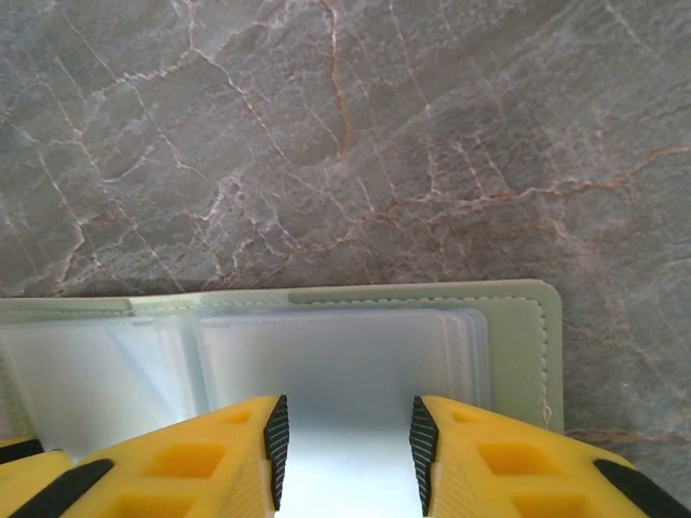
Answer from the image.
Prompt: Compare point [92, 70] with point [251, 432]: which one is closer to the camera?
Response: point [251, 432]

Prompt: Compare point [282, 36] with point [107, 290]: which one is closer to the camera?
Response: point [282, 36]

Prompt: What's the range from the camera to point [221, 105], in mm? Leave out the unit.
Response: 97

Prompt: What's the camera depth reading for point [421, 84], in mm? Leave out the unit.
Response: 85

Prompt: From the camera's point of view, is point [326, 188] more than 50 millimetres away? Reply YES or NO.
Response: YES

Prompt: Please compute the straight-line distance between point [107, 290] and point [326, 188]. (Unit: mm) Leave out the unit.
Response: 70

